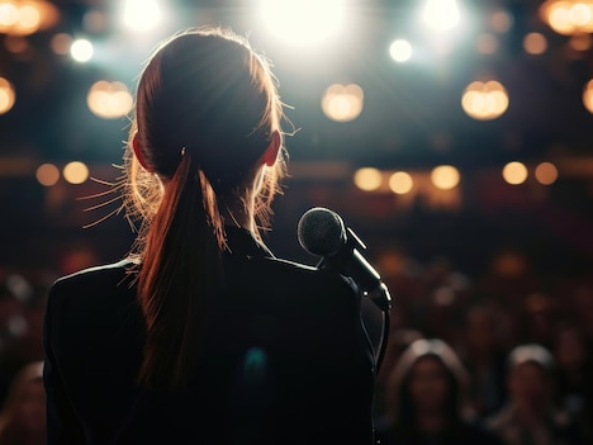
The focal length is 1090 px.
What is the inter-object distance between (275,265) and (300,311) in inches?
3.4

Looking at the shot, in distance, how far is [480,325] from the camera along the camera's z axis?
8.44 meters

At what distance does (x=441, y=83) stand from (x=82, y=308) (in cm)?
2451

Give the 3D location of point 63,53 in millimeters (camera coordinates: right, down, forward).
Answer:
(-5363, -3887, 25109)

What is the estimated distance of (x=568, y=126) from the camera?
26.8 m

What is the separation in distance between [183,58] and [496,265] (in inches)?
980

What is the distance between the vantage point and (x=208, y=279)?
1.63 metres

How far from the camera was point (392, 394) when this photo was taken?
5872mm

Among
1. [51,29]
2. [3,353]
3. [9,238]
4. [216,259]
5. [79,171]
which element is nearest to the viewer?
[216,259]

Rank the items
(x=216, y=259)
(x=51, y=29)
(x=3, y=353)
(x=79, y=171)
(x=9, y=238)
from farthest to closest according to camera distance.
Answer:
(x=79, y=171)
(x=9, y=238)
(x=51, y=29)
(x=3, y=353)
(x=216, y=259)

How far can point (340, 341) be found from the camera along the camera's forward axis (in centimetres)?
164

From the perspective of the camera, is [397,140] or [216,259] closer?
[216,259]

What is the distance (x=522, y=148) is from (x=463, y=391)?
21877 mm

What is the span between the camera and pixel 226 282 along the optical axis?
5.46ft

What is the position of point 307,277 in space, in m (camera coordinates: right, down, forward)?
(0.02, 0.08, 1.66)

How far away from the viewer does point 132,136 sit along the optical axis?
6.04ft

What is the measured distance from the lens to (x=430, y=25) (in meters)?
16.4

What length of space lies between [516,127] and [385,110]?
3.22 m

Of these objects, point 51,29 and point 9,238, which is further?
point 9,238

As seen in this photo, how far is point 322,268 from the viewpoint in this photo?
1.74m

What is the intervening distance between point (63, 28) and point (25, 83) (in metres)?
7.70

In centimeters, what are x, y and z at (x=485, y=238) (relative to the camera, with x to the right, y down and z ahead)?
(459, 40, 2653)

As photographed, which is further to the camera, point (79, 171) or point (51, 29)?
point (79, 171)
